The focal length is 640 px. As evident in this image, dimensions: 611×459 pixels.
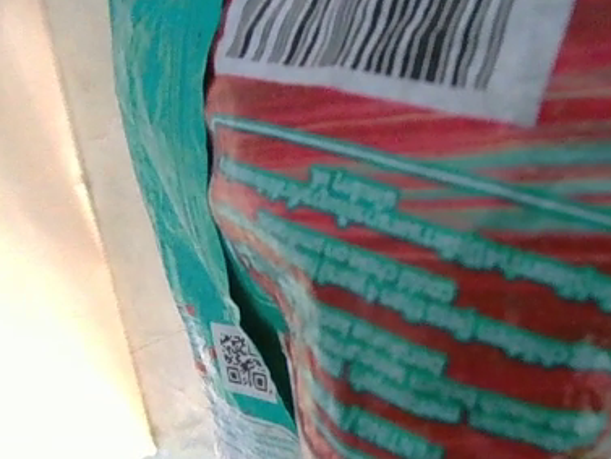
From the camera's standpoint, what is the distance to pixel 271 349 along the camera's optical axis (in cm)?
9.8

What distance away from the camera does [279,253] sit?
67mm

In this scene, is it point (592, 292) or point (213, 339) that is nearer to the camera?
point (592, 292)

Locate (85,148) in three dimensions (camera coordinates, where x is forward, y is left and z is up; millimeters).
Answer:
(267, 87, 32)

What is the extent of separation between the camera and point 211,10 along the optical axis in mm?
85

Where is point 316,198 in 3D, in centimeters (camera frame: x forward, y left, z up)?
(6.5, -0.1, 0.3)

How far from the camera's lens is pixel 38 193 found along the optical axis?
0.235 meters

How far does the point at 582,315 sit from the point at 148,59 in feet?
0.230

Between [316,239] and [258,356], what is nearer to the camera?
[316,239]

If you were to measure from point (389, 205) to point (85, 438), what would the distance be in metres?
0.226

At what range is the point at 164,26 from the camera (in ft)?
0.302

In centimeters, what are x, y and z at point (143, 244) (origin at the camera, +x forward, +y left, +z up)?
(25.8, 6.3, -0.6)

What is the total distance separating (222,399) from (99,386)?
0.524 feet

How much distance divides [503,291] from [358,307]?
1.4 centimetres

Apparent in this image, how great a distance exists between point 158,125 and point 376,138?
4.4cm

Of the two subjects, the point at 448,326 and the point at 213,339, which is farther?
the point at 213,339

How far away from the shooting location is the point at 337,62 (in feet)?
0.216

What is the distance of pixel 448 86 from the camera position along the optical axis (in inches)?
2.27

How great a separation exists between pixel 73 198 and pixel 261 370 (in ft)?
0.601

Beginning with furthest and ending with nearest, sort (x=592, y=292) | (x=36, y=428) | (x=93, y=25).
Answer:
(x=93, y=25)
(x=36, y=428)
(x=592, y=292)

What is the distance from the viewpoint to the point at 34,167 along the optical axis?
9.34 inches

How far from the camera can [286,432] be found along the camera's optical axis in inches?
4.08

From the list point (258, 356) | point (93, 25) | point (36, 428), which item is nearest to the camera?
point (258, 356)
